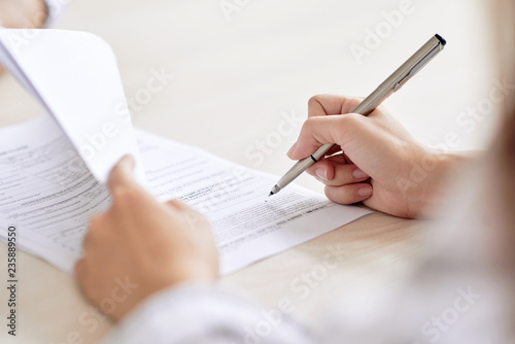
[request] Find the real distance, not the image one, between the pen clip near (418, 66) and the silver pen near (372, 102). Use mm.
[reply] The distance is about 35 millimeters.
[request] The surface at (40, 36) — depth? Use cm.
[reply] 52.0 centimeters, roughly.
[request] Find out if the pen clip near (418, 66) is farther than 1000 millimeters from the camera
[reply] no
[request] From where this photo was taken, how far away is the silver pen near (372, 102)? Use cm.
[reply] The silver pen near (372, 102) sits about 54.4 centimeters away.
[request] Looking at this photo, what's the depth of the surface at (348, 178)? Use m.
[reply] Close to 0.543 meters.
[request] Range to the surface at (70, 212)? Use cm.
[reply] The surface at (70, 212) sits about 50.8 centimeters away.
